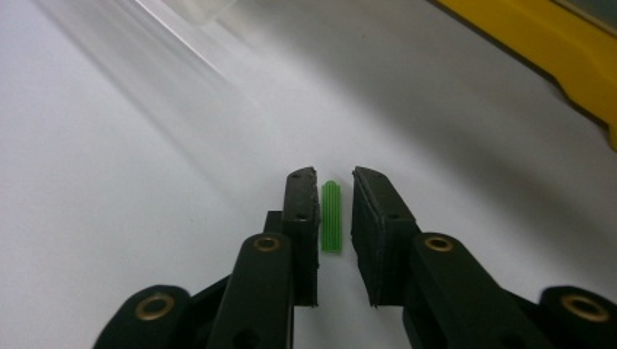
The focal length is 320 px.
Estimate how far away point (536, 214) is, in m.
0.11
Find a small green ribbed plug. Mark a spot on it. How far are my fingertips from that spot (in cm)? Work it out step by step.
Where the fingertips would meet: at (332, 192), depth ≈ 11.2 cm
Small green ribbed plug: at (333, 217), depth ≈ 10.8 cm
Ahead = object depth − fingertip depth = 10.8 − 11.2 = -0.4 cm
Right of the fingertips ≈ 0.0 cm
Down from the fingertips ≈ 0.8 cm
Straight-line distance = √(ahead² + right² + down²) = √((-0.4)² + 0.0² + 0.8²) = 0.9 cm
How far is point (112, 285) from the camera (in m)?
0.11
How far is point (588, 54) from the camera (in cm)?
10.3
